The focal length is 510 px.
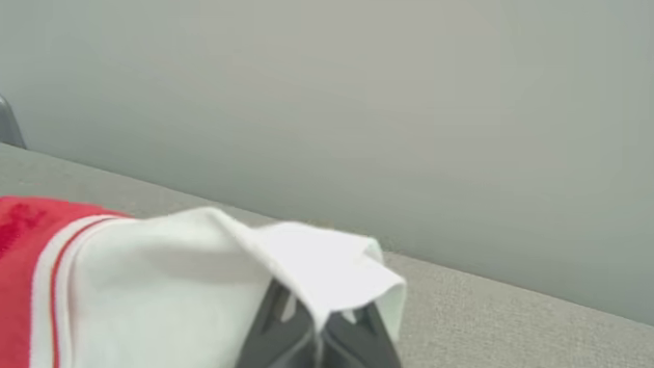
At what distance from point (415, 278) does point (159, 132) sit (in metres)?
0.477

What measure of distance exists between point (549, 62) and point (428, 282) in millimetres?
242

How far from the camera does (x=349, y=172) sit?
0.666 m

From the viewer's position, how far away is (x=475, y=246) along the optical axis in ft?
2.180

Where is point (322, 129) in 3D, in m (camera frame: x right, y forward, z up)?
(-0.007, 0.645, 0.068)

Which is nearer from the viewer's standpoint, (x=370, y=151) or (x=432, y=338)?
(x=432, y=338)

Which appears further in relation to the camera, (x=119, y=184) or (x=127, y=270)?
(x=119, y=184)

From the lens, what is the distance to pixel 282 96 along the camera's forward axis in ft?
2.092

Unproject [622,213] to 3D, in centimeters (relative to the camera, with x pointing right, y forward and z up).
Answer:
(32.0, 56.8, -3.3)

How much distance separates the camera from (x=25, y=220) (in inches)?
6.33

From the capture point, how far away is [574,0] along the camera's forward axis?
0.466 m

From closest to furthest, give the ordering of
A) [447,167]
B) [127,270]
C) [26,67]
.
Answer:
[127,270] → [447,167] → [26,67]

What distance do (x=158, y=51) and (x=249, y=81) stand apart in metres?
0.136

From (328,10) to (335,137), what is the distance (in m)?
0.157

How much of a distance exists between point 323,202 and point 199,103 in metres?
0.217

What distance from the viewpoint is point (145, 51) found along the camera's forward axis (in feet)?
2.222

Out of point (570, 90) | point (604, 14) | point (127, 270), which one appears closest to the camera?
point (127, 270)

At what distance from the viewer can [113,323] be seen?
124mm

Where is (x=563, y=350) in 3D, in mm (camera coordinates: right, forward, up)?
(186, 406, -132)

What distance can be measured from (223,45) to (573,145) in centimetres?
41.1

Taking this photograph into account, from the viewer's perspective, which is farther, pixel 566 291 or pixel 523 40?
pixel 566 291

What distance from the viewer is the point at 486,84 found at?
53.8 cm

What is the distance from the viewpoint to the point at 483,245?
2.157ft
